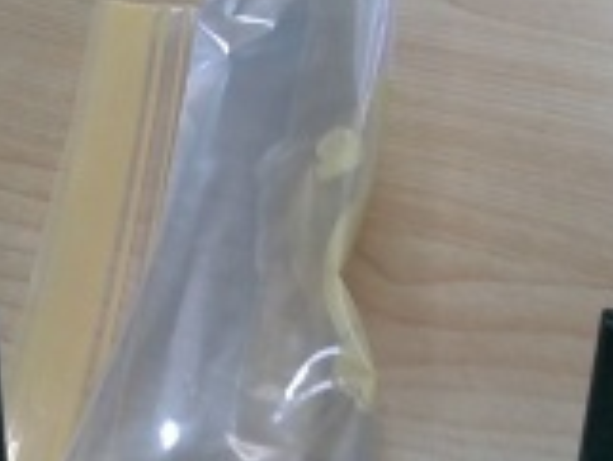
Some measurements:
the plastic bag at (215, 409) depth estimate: 0.177 meters
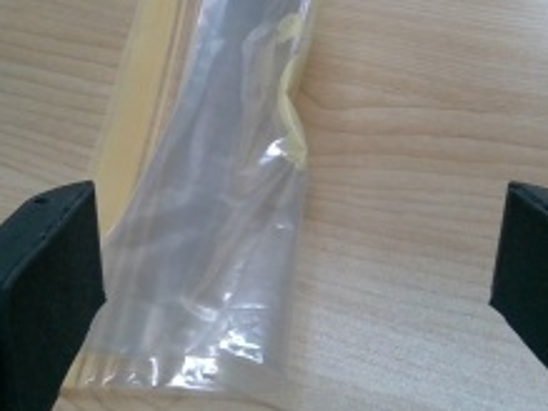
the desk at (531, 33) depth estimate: 0.223 meters
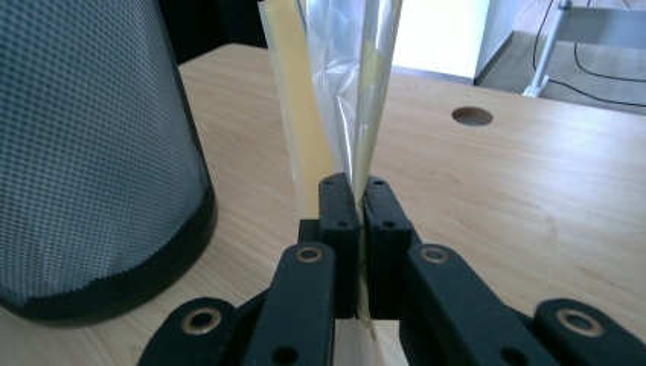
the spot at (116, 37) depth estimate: 0.187 meters
